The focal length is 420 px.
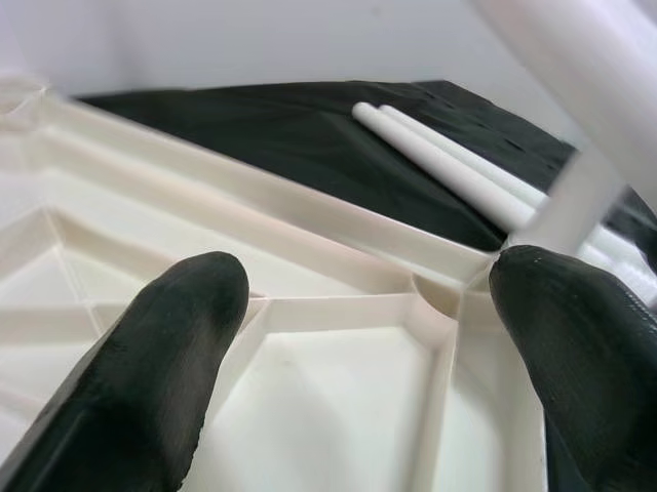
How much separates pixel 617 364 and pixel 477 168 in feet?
1.386

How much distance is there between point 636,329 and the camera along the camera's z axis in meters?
0.063

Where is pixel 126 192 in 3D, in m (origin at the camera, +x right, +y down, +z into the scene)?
(-0.139, -0.037, 0.282)

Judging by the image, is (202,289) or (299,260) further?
(299,260)

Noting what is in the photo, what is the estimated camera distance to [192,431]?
0.073m

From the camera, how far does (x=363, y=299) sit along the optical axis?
22.1 centimetres

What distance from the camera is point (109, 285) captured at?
21.6cm

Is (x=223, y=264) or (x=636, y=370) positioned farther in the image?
(x=223, y=264)

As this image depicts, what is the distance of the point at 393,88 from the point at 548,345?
690mm

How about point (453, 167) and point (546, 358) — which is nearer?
point (546, 358)

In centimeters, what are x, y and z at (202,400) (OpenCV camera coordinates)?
(-2.4, 2.8, 7.7)

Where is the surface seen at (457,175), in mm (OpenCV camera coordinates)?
(133, -76, 446)

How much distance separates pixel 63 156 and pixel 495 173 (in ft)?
1.304

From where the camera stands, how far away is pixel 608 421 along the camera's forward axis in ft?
0.211

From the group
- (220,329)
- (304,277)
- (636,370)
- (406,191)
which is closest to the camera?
(636,370)

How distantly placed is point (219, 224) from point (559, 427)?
22.4 cm

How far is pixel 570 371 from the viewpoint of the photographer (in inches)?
2.84

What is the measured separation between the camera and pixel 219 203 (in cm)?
26.9

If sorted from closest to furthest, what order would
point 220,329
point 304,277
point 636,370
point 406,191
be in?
point 636,370 → point 220,329 → point 304,277 → point 406,191

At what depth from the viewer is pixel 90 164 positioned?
292 mm

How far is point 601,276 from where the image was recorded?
2.89 inches
